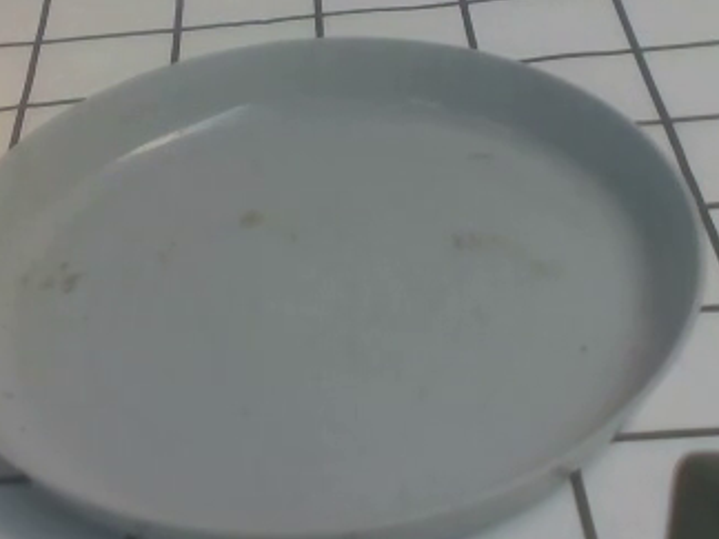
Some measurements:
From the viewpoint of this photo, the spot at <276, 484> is 30.1 cm away.
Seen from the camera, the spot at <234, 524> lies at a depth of 29.3 cm.
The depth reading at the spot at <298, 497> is 29.8 cm.
